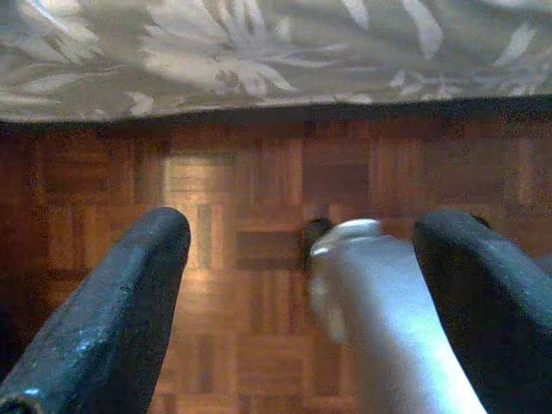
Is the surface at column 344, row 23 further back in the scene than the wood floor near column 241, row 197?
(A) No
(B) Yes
(A) No
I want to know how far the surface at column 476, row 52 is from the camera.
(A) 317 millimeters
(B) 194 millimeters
(A) 317 millimeters
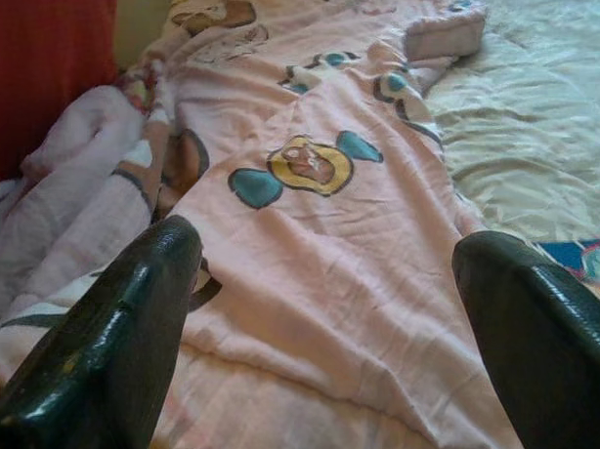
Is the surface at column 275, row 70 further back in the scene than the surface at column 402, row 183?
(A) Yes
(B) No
(A) Yes
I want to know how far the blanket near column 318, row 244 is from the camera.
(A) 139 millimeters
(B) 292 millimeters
(B) 292 millimeters
